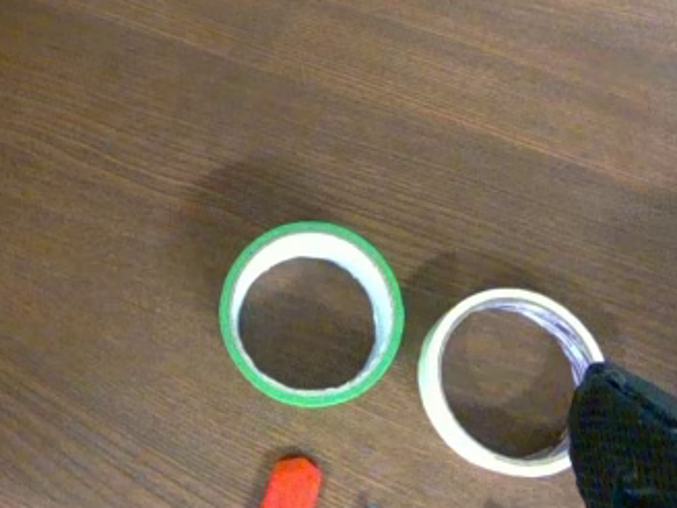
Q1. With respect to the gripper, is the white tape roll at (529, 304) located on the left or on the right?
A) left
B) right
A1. B

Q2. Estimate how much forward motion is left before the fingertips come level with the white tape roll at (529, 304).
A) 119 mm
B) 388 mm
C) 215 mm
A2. C

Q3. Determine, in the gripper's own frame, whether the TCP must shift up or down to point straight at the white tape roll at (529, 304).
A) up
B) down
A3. B

